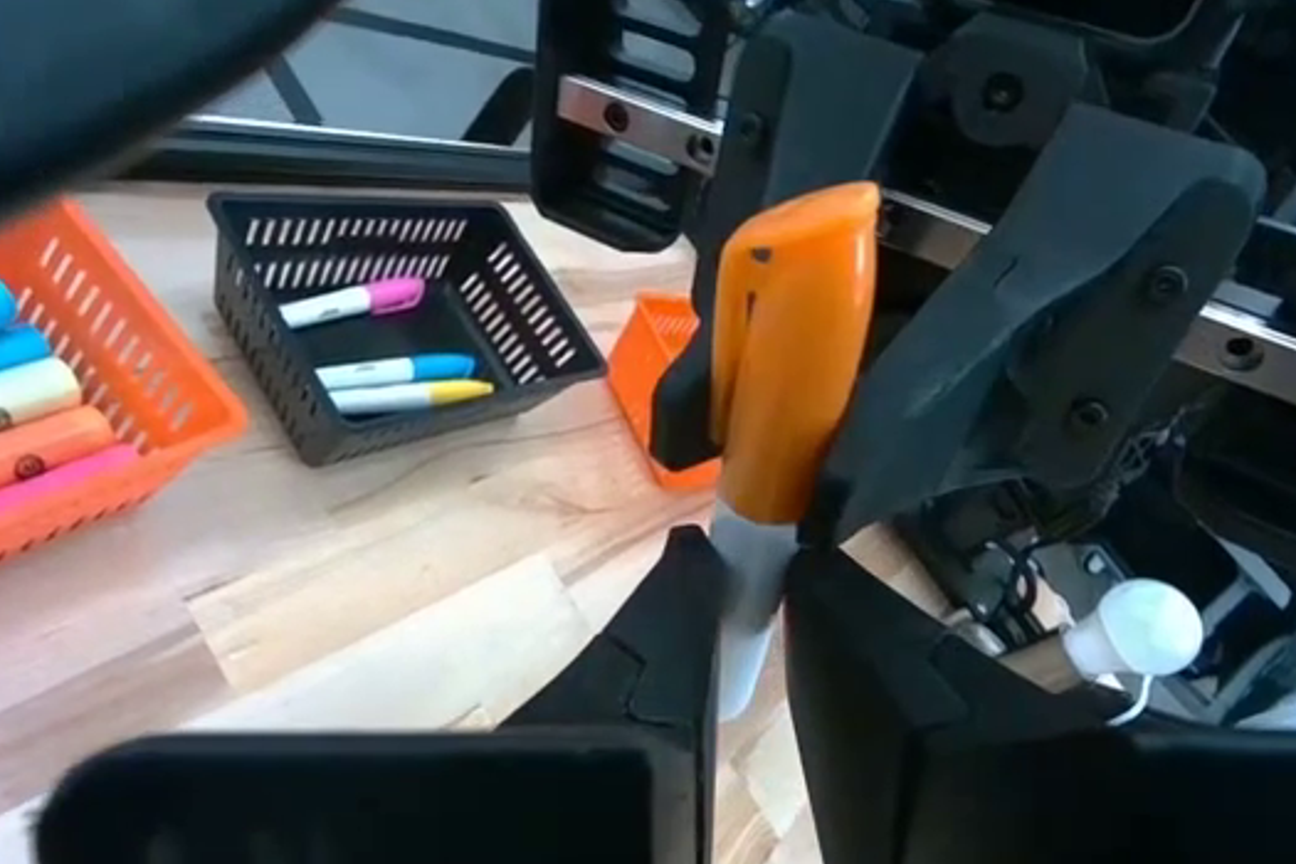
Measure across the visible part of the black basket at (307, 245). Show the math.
True span ≈ 14.9 cm
Opposite edges: (237, 338), (536, 259)
Span in pixels = √((536 - 237)² + (338 - 259)²) = 309 px
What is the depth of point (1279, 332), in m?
0.127
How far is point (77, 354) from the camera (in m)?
0.266
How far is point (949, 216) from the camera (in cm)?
14.0
